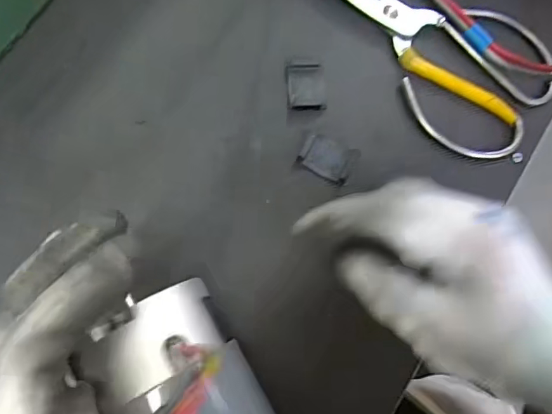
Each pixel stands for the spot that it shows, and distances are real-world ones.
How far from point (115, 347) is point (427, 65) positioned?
0.888 ft

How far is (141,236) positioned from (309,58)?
16.7cm

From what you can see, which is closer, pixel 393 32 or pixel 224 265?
pixel 224 265

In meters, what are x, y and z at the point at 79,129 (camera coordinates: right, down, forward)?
(-0.129, -0.051, 0.320)

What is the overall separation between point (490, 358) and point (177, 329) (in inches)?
5.45

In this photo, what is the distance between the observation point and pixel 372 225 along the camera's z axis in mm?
218

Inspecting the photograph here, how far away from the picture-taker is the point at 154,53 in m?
0.34

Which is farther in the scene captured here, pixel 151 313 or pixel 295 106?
pixel 295 106

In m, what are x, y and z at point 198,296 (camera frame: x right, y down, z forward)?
(-0.039, 0.045, 0.244)

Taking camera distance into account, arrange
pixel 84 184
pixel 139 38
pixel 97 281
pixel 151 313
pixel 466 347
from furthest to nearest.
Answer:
pixel 139 38 → pixel 84 184 → pixel 151 313 → pixel 466 347 → pixel 97 281

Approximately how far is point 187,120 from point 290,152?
0.239ft

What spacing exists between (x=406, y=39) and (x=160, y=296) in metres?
0.25

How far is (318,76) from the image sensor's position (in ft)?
1.11

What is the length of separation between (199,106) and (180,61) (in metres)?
0.04

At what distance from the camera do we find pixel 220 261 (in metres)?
0.31

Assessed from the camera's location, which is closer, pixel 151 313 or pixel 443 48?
pixel 151 313

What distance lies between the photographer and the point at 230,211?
31.5cm

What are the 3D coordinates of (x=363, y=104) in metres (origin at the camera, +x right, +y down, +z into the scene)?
(0.060, -0.071, 0.335)

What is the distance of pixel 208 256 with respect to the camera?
30.4 centimetres

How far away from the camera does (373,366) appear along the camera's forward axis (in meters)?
0.31

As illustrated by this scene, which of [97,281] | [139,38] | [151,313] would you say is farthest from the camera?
[139,38]

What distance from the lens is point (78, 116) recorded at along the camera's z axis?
0.32 m

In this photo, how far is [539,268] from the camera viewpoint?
214 millimetres
